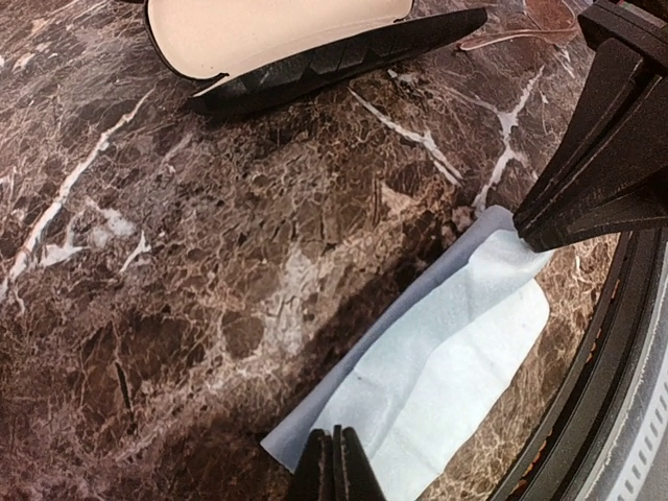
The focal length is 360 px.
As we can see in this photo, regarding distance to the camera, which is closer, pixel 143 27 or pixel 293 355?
pixel 293 355

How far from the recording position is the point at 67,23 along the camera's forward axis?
5.81 inches

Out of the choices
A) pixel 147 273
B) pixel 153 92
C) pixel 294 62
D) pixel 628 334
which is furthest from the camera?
pixel 628 334

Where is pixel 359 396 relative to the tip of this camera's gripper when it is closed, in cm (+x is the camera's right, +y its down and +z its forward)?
(0.9, -0.7, 1.8)

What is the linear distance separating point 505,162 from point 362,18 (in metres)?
0.11

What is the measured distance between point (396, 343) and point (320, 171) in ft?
0.25

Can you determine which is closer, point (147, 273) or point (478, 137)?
point (147, 273)

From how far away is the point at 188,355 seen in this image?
118 millimetres

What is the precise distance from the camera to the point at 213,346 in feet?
0.40

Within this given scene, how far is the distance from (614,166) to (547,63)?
21.5cm

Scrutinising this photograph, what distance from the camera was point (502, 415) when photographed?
0.441 ft

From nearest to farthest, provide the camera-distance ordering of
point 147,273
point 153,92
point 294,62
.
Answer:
1. point 294,62
2. point 147,273
3. point 153,92

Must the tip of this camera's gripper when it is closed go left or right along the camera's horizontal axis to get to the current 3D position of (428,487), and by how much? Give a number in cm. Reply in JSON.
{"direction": "right", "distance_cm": 3.9}

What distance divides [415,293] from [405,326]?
1.9 cm

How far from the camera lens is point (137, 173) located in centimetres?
13.2

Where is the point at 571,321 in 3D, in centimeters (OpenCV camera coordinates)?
(13.1, 3.7, 15.7)

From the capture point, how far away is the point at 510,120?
18.9 cm

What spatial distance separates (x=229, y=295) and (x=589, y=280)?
19.2 cm

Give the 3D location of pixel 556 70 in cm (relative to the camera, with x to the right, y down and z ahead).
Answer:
(19.2, -15.0, 22.8)

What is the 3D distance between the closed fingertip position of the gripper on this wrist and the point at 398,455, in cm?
4.4

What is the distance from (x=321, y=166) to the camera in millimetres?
150

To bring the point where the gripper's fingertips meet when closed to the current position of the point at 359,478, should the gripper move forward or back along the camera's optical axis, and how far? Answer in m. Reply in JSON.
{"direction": "back", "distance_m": 0.027}

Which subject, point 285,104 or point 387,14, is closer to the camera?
point 285,104

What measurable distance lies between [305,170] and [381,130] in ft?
0.15

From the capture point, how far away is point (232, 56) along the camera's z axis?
147 mm

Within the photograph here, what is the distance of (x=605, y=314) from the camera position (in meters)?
0.17

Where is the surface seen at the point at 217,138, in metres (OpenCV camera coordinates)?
(-0.046, -0.049, 0.144)
